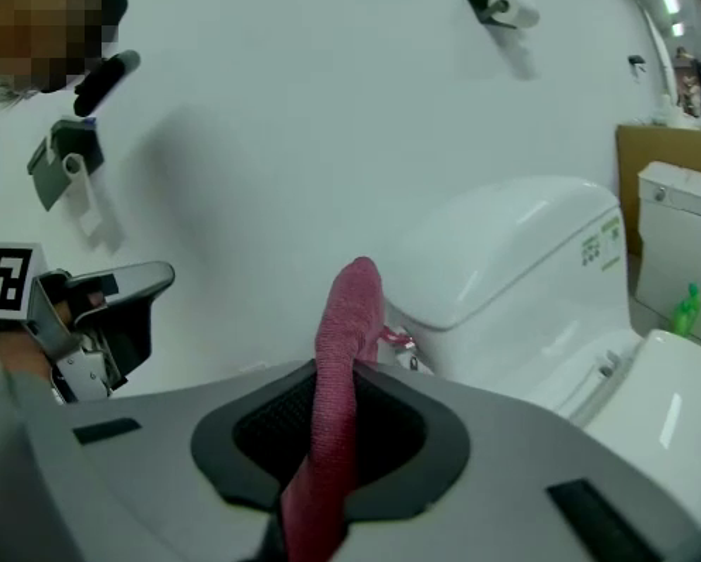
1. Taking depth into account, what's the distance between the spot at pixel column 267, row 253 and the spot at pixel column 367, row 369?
It's about 37.4 centimeters.
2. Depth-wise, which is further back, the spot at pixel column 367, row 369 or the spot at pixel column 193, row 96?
The spot at pixel column 193, row 96 is farther.
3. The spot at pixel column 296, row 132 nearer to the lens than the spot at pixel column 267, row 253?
Yes
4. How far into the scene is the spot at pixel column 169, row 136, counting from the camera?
27.2 centimeters.
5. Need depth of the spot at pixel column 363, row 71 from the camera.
Around 29.6 centimeters.
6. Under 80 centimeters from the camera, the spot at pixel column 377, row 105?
Yes
